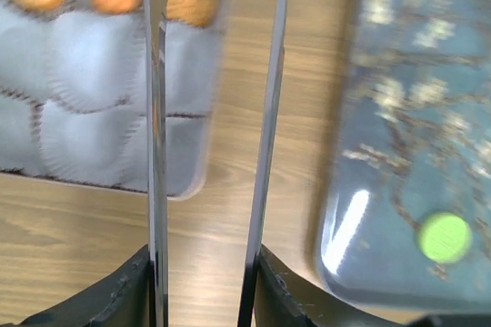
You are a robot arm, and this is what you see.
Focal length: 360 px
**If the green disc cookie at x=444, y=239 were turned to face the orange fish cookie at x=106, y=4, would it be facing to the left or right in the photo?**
left

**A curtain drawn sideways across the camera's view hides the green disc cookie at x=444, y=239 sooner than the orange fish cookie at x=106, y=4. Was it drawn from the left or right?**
right

